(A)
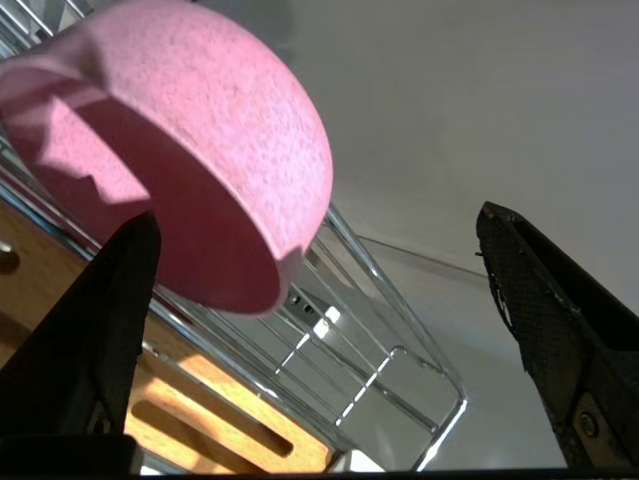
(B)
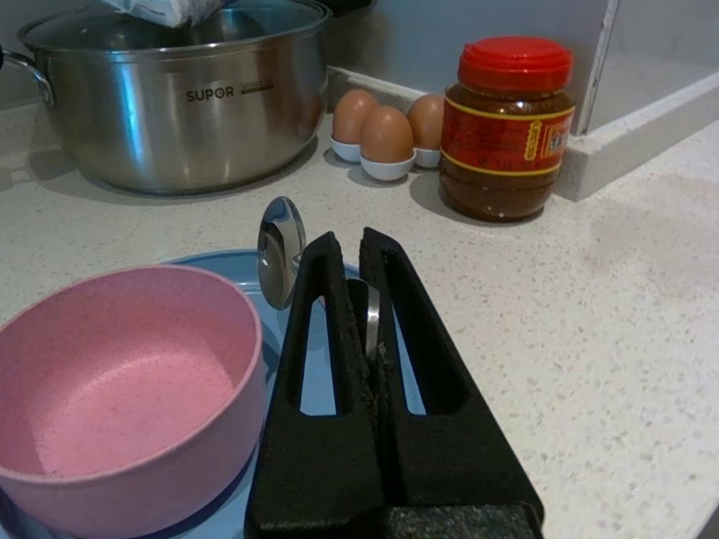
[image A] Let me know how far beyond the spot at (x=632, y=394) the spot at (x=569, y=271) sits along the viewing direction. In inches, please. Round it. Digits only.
1
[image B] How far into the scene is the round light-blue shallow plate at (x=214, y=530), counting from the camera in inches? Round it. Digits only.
8
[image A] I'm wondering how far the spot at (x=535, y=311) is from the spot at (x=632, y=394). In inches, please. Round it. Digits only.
1
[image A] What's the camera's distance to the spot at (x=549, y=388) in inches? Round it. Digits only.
3
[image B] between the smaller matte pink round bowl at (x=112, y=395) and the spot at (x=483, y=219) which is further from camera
spot at (x=483, y=219)
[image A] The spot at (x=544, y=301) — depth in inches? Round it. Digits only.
3
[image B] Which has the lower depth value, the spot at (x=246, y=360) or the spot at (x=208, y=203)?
spot at (x=246, y=360)
